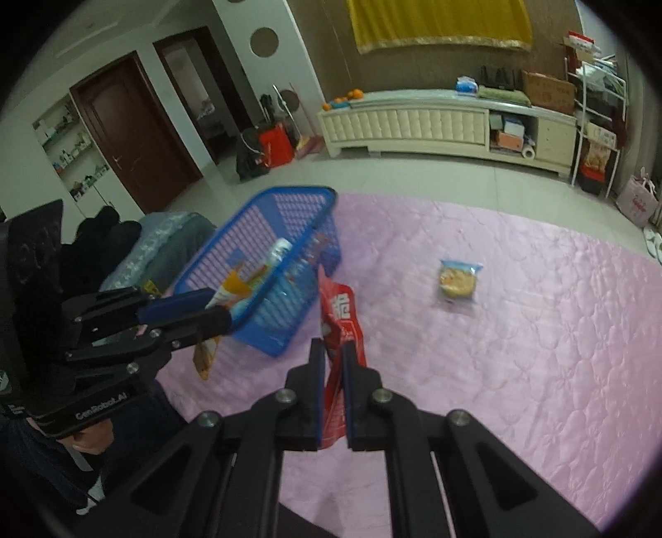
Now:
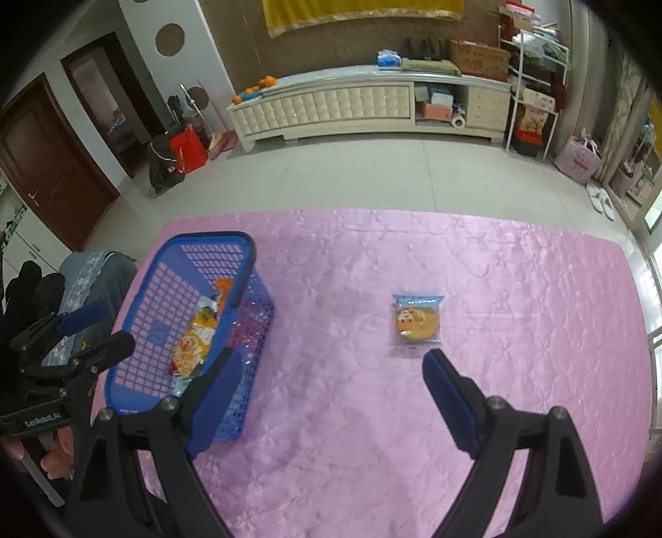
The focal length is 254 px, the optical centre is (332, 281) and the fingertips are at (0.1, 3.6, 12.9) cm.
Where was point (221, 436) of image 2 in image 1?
[265, 343]
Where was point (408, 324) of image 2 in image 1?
[449, 281]
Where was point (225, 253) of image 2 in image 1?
[310, 203]
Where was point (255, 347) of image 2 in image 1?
[318, 283]
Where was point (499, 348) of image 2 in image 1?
[527, 320]
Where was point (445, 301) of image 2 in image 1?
[484, 272]
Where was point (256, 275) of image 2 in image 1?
[332, 222]
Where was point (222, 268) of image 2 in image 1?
[304, 217]
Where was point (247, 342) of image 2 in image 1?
[315, 267]
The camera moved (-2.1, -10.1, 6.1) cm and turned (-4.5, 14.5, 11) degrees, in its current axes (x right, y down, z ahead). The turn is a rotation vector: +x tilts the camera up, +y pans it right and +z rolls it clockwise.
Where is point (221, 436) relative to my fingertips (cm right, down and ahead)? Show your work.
In image 1: (265, 343)
Lens distortion: too large to triangulate
Depth ≈ 23.6 cm
Right of the camera ≈ -13.0 cm
Down from the camera ≈ 18.2 cm
Offset = (right, down, depth) − fingertips = (-13.0, 18.2, 23.6) − (0.1, 3.6, 12.9) = (-13.1, 14.6, 10.7) cm
Between the fingers? no
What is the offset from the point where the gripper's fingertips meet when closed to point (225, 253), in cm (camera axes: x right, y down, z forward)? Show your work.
In image 1: (310, 203)
Lens distortion: small
With the camera's turn undone = (310, 203) rotated by (4.5, -14.5, -11) degrees = (223, 187)
Parallax in y = 187 − 253 = -66 px
Pixels from centre = 187 − 281 = -94 px
Depth = (focal length × move down − pixels from centre × move ahead) / parallax = (254 × (-10.1) − (-94) × 6.1) / (-66) = (-2565.4 − (-573.4)) / (-66) = -1992 / (-66) = 30.2 cm
Right of the camera ≈ -13.7 cm
Down from the camera ≈ -3.7 cm
Offset = (right, down, depth) − fingertips = (-13.7, -3.7, 30.2) − (0.1, 3.6, 12.9) = (-13.8, -7.3, 17.3) cm
Between the fingers? no
